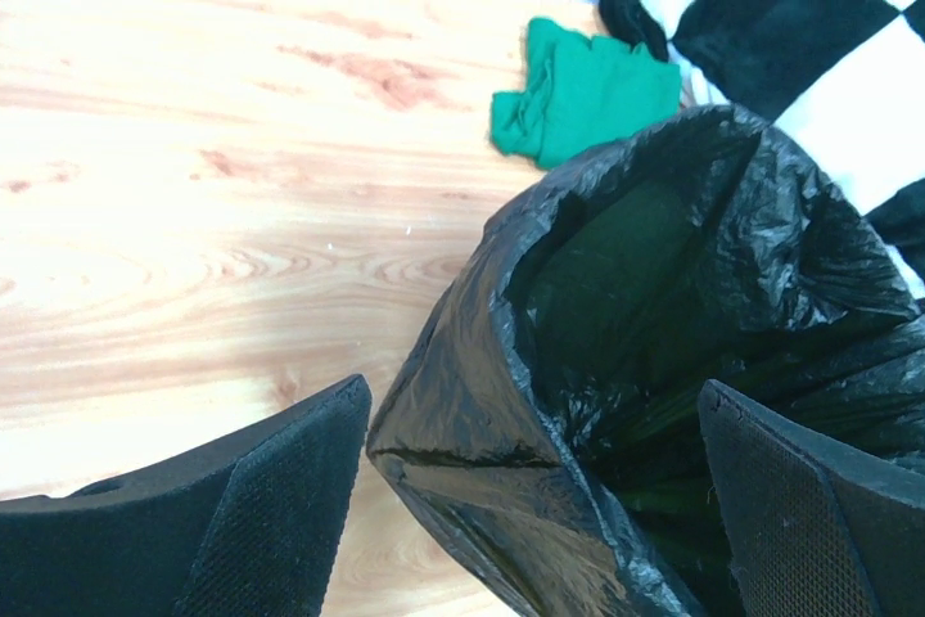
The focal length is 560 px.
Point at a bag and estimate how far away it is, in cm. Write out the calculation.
Position in the image: (684, 266)
Edge pixels: (423, 524), (886, 249)
Size in the image = sqrt((886 - 423)**2 + (524 - 249)**2) = 539 px
True size ~ 26.8 cm
Distance from the camera = focal length * true size / size in the image = 560 * 26.8 / 539 = 27.8 cm
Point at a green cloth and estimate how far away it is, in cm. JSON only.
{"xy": [604, 90], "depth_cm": 54.7}
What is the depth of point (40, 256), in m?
0.34
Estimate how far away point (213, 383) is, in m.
0.36
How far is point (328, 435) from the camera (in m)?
0.12
